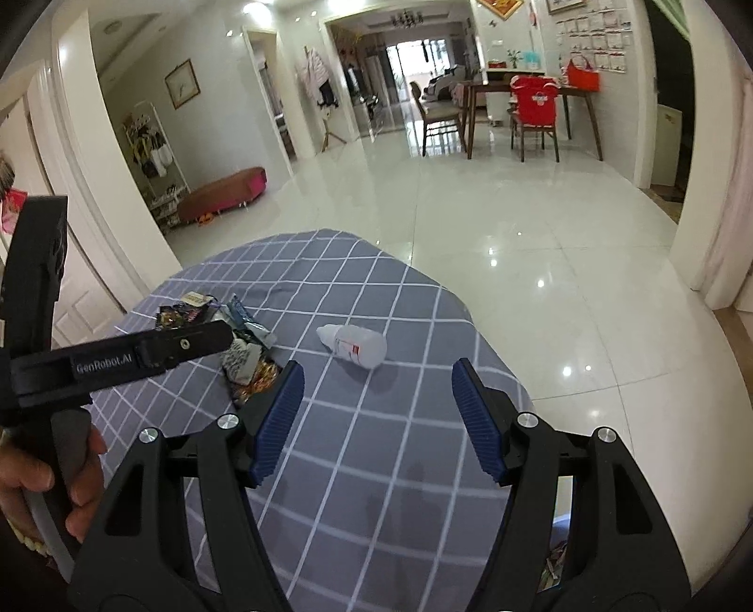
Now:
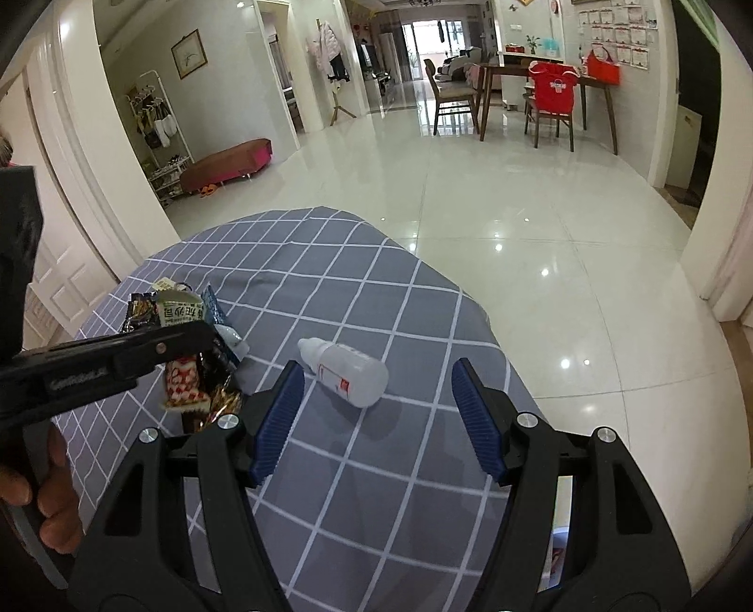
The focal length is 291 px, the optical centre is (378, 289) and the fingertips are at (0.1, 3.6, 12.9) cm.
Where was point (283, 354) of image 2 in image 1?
[304, 341]
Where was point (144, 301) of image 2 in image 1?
[172, 312]
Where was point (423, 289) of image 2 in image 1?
[412, 286]
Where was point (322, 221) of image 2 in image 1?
[327, 240]
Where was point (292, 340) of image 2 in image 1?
[311, 330]
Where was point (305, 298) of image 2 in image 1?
[319, 299]
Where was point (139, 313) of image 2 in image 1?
[169, 322]
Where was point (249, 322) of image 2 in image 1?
[273, 321]
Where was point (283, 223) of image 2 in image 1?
[293, 244]
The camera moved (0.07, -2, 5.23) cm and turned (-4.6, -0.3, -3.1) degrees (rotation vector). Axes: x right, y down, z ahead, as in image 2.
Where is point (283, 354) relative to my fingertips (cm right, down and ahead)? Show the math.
In image 1: (304, 341)
Lens distortion: small
Corrected for the turn = (304, 341) rotated by (4.6, 0.3, 3.1) degrees = (304, 313)
Shift in y = 313 - 354 = -41 px
Pixels from centre = 313 - 289 = 24 px
Depth = (focal length · move down - pixels from centre · move ahead) / shift = (291 · (-2) - 24 · 5.23) / (-41) = (-582 - 125.52) / (-41) = -707.52 / (-41) = 17.3 cm
Right of the camera ≈ -6.0 cm
Down from the camera ≈ 4.1 cm
Offset = (right, down, depth) - fingertips = (-6.0, 4.1, 17.3) - (0.1, 3.6, 12.9) = (-6.1, 0.5, 4.4) cm
Between the fingers? no
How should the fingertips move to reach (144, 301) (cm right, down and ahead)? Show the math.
In image 1: (172, 312)
Lens distortion: too large to triangulate
Depth ≈ 22.2 cm
Right of the camera ≈ -23.5 cm
Down from the camera ≈ 1.2 cm
Offset = (right, down, depth) - fingertips = (-23.5, 1.2, 22.2) - (0.1, 3.6, 12.9) = (-23.6, -2.4, 9.3) cm
Between the fingers? no
